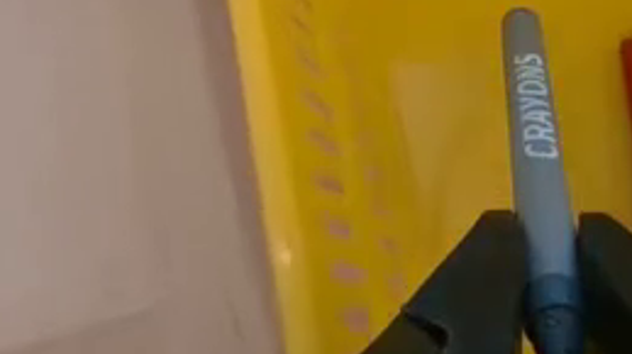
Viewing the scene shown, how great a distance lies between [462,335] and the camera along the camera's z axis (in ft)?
0.23

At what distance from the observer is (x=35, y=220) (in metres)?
0.18

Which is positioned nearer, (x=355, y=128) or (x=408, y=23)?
(x=355, y=128)

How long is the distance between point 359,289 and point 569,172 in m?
0.05

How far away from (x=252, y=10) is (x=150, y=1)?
0.08m

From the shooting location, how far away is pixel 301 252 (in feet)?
0.36

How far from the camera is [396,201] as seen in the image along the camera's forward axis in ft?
0.52

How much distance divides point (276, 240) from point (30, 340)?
0.287ft

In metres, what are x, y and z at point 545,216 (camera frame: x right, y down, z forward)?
(0.029, 0.005, 0.100)

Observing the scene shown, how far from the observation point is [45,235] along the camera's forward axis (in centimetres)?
18.2

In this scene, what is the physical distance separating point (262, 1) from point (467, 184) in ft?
0.20

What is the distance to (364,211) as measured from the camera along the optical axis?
0.14m

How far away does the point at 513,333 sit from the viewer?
0.236 feet

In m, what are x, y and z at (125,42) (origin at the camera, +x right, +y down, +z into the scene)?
(-0.041, -0.031, 0.189)

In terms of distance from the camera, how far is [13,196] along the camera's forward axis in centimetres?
18.6

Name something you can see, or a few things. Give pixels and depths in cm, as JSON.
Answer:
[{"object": "yellow bin", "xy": [316, 30], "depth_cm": 14.4}, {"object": "grey crayon", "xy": [535, 115], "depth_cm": 11.3}]

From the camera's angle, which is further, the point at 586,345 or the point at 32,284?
the point at 32,284

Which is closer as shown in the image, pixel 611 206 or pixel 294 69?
pixel 294 69
